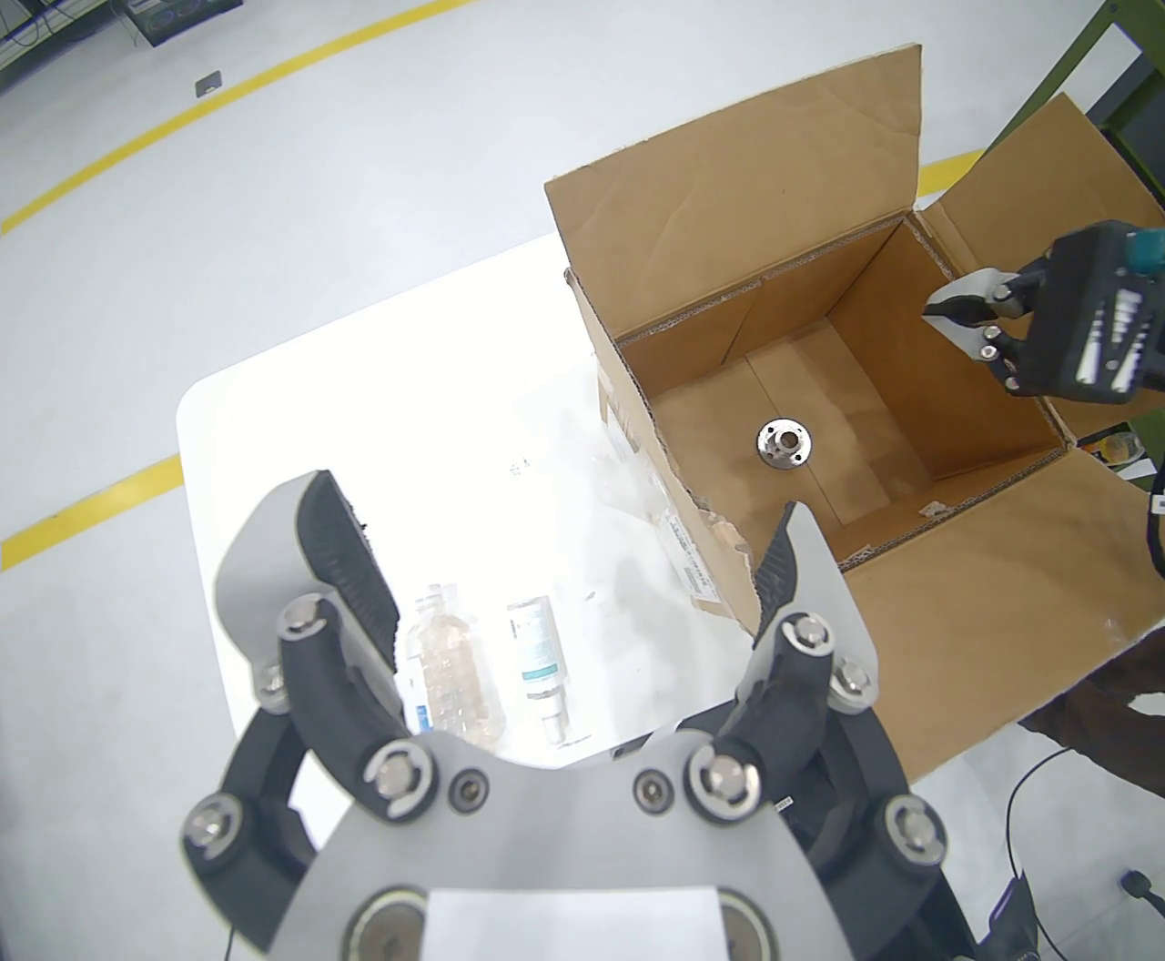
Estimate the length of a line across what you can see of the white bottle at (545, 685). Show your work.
Physical span ≈ 14.5 cm
Edge pixels: (527, 599), (558, 745)
Apparent span = √((558 − 527)² + (745 − 599)²) = 149 px
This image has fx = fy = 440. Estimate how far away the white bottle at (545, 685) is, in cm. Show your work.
Distance from the camera = focal length × physical span / apparent span = 440 × 14.5 / 149 = 42.8 cm
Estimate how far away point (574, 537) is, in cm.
48.8
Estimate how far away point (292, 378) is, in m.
0.556
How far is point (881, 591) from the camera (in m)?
0.271
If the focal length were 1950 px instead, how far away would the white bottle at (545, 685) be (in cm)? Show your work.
Distance from the camera = focal length × physical span / apparent span = 1950 × 14.5 / 149 = 189.8 cm
